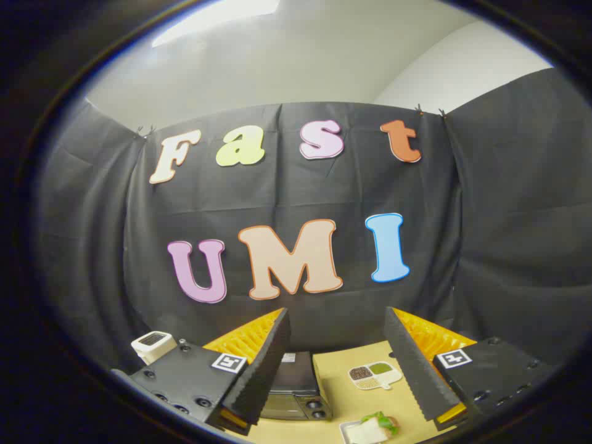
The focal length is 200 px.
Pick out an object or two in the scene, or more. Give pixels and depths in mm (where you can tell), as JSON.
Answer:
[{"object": "white tray", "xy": [352, 431]}, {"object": "table", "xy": [335, 394]}, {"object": "food", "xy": [379, 425]}, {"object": "toaster oven", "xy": [295, 388]}, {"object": "small divided dish", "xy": [375, 375], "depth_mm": 446}]

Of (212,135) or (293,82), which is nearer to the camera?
(212,135)

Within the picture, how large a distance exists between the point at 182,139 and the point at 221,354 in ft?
3.757

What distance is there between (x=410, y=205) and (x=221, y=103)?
2.818 meters

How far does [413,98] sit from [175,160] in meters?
1.972

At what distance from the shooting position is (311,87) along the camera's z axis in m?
2.113

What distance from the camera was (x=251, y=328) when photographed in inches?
4.42

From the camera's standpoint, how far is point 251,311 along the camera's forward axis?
726mm

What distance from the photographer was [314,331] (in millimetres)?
704

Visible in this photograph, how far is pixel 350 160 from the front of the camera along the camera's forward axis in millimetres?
803

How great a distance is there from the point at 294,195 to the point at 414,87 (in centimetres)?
179.6

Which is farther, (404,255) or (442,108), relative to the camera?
(442,108)

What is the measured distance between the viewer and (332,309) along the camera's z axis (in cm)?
71.5

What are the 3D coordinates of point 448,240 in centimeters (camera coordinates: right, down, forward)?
(70.0, 9.3, 74.5)

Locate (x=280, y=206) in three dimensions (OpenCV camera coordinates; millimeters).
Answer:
(-60, -69, 779)

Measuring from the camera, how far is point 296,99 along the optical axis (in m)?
2.369

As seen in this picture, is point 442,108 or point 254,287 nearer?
point 254,287

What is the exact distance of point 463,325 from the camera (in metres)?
0.612
